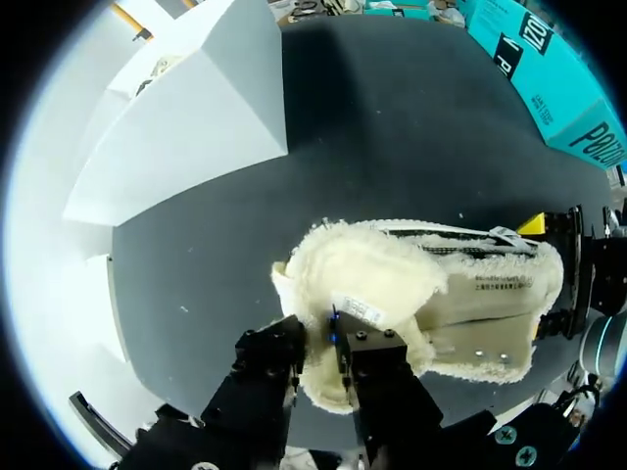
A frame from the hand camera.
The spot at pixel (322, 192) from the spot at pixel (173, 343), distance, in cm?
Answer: 29.0
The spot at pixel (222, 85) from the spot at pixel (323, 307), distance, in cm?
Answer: 13.7
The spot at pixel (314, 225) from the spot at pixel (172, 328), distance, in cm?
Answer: 24.7
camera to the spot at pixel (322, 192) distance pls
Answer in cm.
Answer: 18.8
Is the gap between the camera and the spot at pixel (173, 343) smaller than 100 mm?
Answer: no
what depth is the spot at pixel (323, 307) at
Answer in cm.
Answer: 10.2
